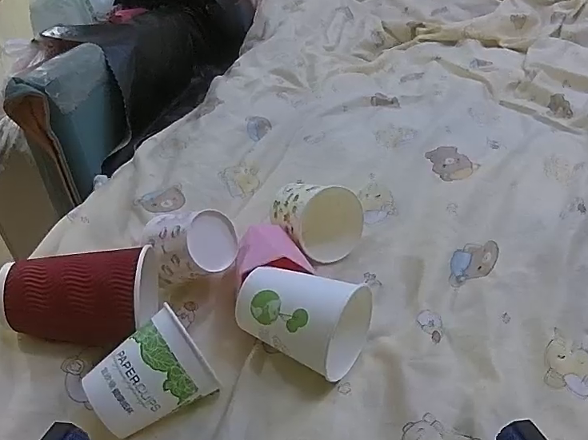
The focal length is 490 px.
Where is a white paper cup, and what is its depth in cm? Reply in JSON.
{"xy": [314, 319], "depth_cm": 31.9}
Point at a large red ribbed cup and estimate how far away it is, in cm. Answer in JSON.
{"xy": [74, 298], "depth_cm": 34.9}
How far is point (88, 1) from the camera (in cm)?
103.0
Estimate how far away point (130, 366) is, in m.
0.311
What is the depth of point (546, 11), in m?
0.973
